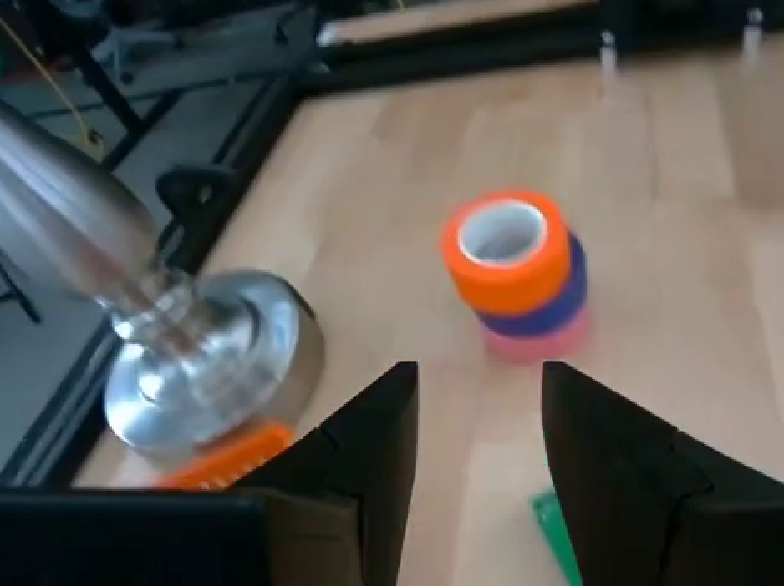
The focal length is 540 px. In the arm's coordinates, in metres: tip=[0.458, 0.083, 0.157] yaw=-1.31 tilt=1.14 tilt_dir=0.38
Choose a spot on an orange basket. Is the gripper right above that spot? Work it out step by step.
Orange basket: at (228, 463)
Going straight down, the gripper lands: below the picture
Error right in the picture ≈ -0.128 m
Error up in the picture ≈ 0.050 m
Picture right, in the arm's axes = (cos(yaw), sin(yaw)) = (cos(-1.31), sin(-1.31)) = (0.258, -0.966)
Picture up, in the arm's axes = (-sin(yaw), cos(yaw)) = (0.966, 0.258)
Move = error right × picture right + error up × picture up = -0.128 × (0.258, -0.966) + 0.050 × (0.966, 0.258) = (0.015, 0.137) m
Target = tip + move = (0.458, 0.083) + (0.015, 0.137) = (0.473, 0.220) m
Distance to move = √(0.015² + 0.137²) = 0.138 m
Lined up (within 0.02 m)? 0.138 ≥ 0.02, so no
